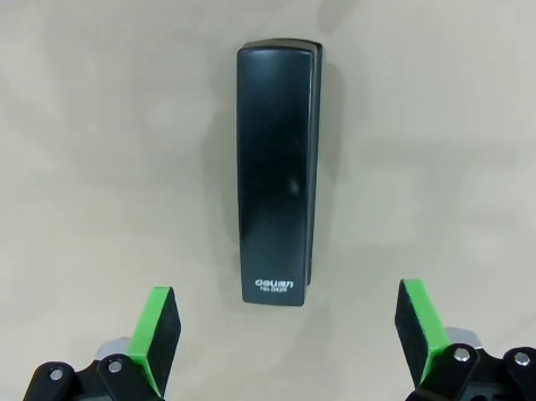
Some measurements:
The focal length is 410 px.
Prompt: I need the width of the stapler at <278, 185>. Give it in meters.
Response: Probably around 0.029 meters.

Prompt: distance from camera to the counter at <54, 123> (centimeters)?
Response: It's roughly 20.7 centimeters from the lens.

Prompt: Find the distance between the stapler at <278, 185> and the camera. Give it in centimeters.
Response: Roughly 15.4 centimeters from the viewpoint.

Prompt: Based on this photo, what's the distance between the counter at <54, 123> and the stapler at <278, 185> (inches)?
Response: They're about 5.6 inches apart.

